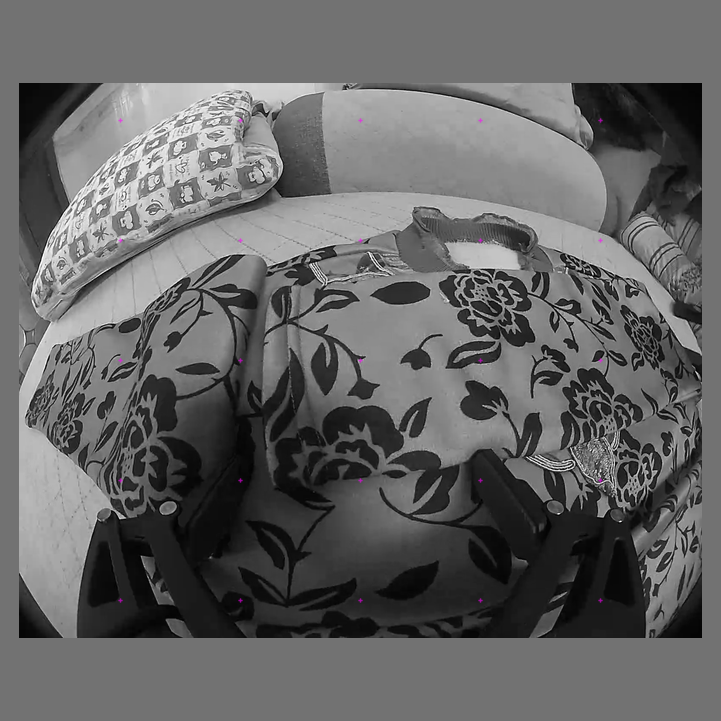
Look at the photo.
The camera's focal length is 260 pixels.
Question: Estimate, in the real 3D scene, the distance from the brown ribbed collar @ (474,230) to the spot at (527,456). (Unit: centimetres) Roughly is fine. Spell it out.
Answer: Nineteen centimetres.

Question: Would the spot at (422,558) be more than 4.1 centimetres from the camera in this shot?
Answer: Yep.

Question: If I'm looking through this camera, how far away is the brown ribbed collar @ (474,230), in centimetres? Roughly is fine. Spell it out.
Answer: Nineteen centimetres.

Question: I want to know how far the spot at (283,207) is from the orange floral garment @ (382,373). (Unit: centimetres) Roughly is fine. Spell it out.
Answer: Thirty-two centimetres.

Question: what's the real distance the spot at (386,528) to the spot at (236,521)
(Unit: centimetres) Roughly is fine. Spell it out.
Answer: Six centimetres.

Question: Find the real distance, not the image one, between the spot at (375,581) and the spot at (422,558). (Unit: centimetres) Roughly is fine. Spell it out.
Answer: Two centimetres.

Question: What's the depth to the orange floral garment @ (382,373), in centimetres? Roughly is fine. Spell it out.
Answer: Eleven centimetres.

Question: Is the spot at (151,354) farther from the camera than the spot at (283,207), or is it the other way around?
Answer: The spot at (283,207).

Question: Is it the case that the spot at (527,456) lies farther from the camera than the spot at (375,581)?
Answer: Yep.

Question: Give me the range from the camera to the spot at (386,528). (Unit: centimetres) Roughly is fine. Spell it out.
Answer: Nine centimetres.

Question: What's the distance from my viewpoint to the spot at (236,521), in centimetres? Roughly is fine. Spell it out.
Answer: Nine centimetres.

